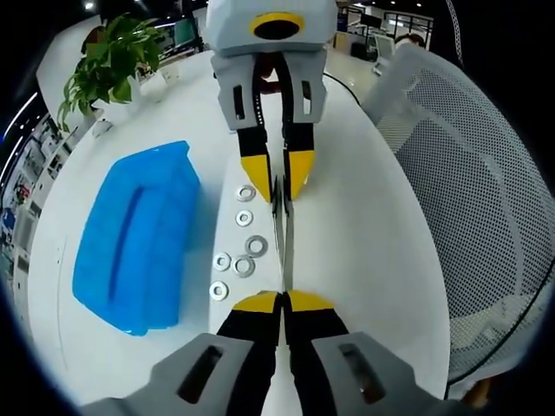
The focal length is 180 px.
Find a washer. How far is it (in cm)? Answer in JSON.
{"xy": [257, 238], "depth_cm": 15.1}
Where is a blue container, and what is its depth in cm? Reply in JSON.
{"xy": [130, 270], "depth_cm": 13.3}
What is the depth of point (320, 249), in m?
0.144
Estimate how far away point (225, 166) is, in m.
0.199
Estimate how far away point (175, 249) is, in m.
0.130
